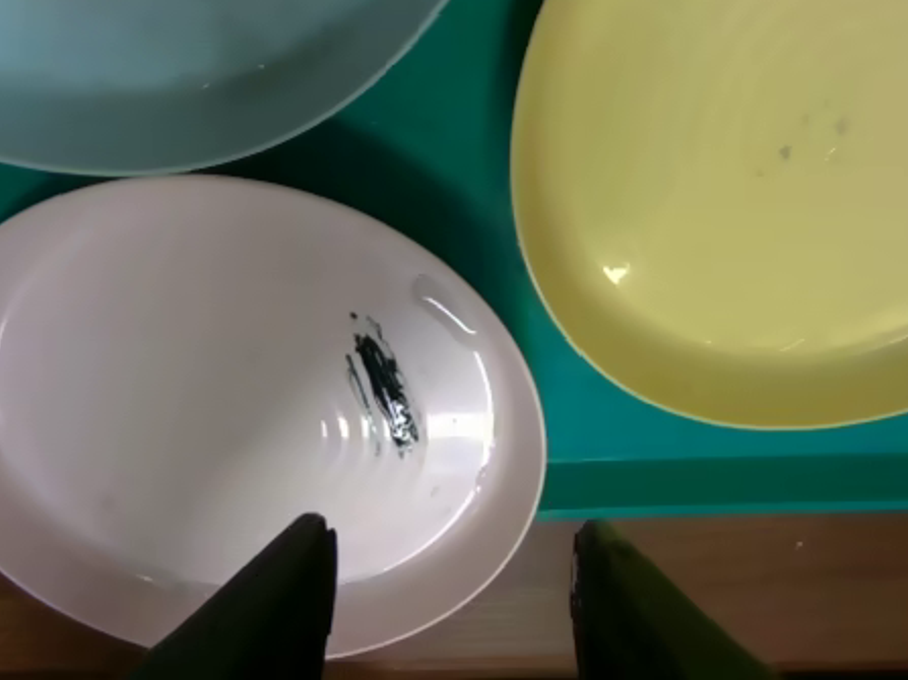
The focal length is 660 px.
How far does the yellow-green plate near x=817, y=173 sit to either side of the jaws? Answer: Should be 98mm right.
side-to-side offset of the pale blue plate near x=106, y=51 from fingertips Answer: It comes to 80mm left.
How much more must the gripper move forward for its fingers to be level with the yellow-green plate near x=817, y=173? Answer: It's 105mm.
Suppose you drive the end effector forward by 200mm. Would you still come up short of the pale blue plate near x=106, y=51? Return a boolean. Answer: false
